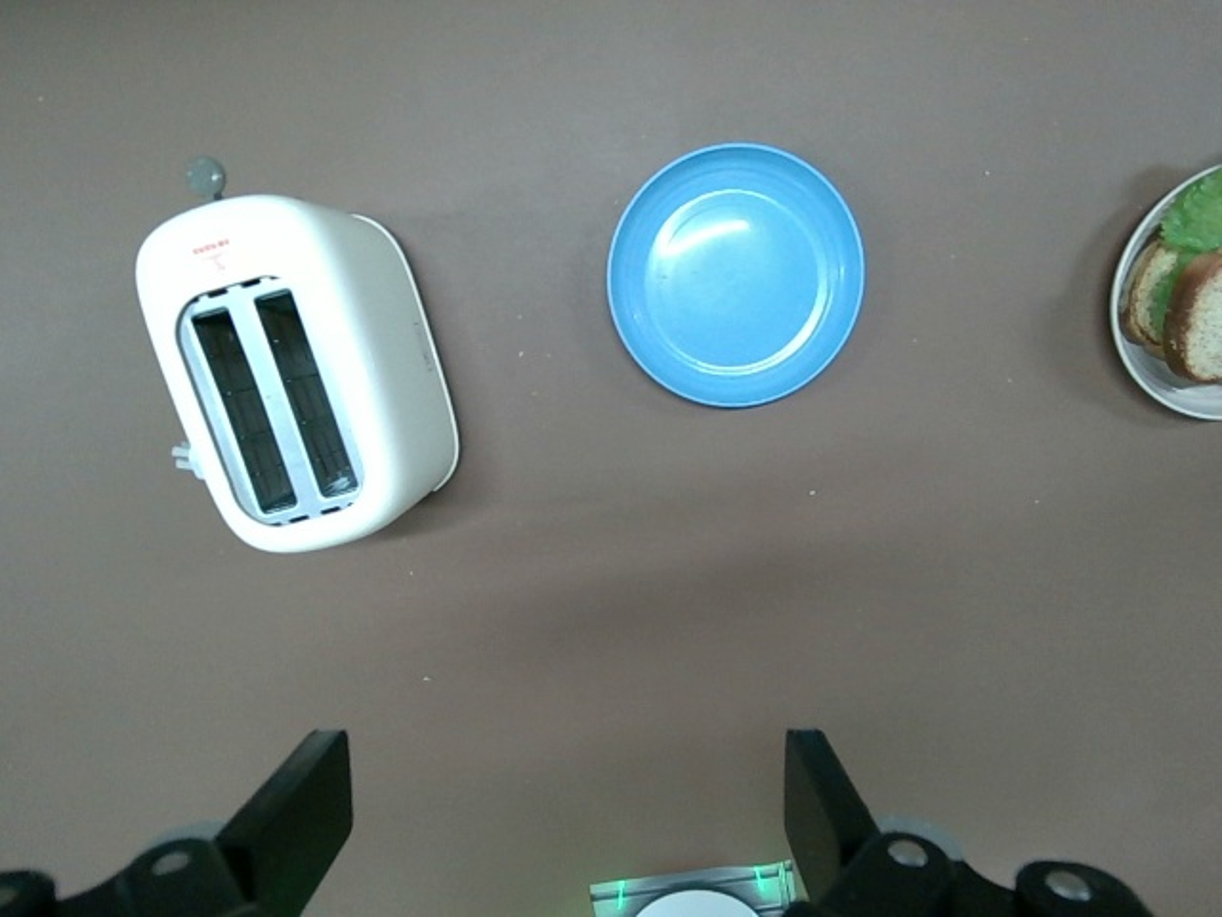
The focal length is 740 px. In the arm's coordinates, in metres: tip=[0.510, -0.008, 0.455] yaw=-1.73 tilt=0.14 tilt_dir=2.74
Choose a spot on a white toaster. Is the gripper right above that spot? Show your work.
White toaster: pixel (281, 306)
Where the gripper would land: (623, 416)
Gap right in the picture ~ -0.215 m
Gap up in the picture ~ 0.095 m
Picture right, in the arm's axes = (cos(yaw), sin(yaw)) = (cos(-1.73), sin(-1.73)) = (-0.159, -0.987)
Picture up, in the arm's axes = (-sin(yaw), cos(yaw)) = (0.987, -0.159)
Move = gap right * picture right + gap up * picture up = -0.215 * (-0.159, -0.987) + 0.095 * (0.987, -0.159) = (0.128, 0.197) m
Target = tip + move = (0.510, -0.008) + (0.128, 0.197) = (0.638, 0.189) m
Length of the move = sqrt(0.128**2 + 0.197**2) = 0.235 m
Lined up (within 0.02 m)? 0.235 >= 0.02, so no
